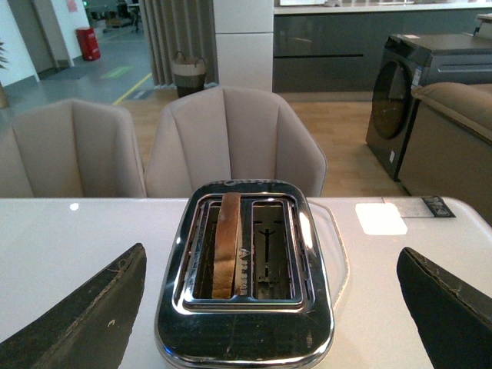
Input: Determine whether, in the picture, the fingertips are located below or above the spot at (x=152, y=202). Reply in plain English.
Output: In the picture, the fingertips are below the spot at (x=152, y=202).
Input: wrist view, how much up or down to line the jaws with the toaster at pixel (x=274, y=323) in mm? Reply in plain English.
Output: The up/down move of the end effector in its own frame that lines it up with the toaster is 143 mm down.
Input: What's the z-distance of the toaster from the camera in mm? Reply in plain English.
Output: The toaster is at a depth of 241 mm.
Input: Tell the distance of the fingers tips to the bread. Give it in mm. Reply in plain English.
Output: The straight-line distance between the gripper tips and the bread is 189 mm.
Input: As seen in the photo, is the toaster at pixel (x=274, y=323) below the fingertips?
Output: Yes.
